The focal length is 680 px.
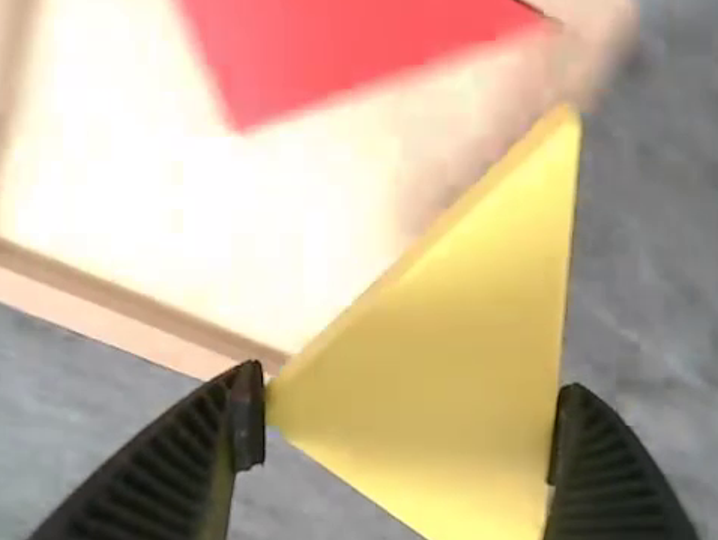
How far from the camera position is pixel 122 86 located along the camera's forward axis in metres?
0.149

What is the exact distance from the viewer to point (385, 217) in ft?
0.532

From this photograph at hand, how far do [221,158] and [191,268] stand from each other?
0.098ft

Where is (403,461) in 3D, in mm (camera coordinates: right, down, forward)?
(8, 34, 119)

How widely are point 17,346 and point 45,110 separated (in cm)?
6.7

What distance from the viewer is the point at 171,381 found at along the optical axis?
0.604 ft

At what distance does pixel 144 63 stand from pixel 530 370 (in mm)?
103

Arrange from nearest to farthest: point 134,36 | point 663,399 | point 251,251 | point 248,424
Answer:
1. point 248,424
2. point 134,36
3. point 251,251
4. point 663,399

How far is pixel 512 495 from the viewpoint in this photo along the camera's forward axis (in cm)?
12.0

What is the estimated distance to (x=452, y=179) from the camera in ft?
0.519

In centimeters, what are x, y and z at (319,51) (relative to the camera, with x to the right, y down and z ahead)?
(-0.8, -4.4, 13.8)

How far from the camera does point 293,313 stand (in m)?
0.173

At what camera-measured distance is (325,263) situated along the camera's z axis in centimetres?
16.7

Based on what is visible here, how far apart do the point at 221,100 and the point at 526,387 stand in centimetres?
8.5

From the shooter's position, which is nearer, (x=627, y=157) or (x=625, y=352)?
(x=627, y=157)

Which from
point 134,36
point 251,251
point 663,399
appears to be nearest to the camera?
point 134,36

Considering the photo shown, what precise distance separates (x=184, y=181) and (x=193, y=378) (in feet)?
0.186

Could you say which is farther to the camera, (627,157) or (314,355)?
(627,157)

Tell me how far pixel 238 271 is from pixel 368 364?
0.065 m

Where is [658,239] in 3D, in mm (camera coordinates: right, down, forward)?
(73, -7, 167)

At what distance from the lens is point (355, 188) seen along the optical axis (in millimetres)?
159

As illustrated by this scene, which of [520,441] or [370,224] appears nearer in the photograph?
[520,441]

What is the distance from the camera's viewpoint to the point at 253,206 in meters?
0.161
